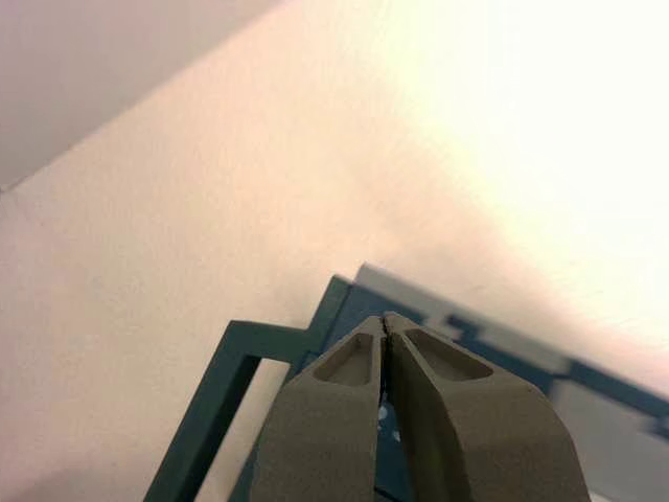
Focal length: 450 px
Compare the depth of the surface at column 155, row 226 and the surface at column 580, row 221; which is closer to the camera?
the surface at column 580, row 221
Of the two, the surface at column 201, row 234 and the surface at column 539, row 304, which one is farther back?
the surface at column 201, row 234
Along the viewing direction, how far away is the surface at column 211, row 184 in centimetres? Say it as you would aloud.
thirty-three centimetres
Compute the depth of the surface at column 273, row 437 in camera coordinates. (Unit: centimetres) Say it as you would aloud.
seven centimetres
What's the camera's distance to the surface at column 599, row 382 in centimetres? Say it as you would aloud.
eighteen centimetres
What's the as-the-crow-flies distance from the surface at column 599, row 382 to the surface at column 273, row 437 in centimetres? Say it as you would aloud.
seventeen centimetres
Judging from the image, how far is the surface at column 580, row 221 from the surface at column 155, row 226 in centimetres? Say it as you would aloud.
thirty centimetres
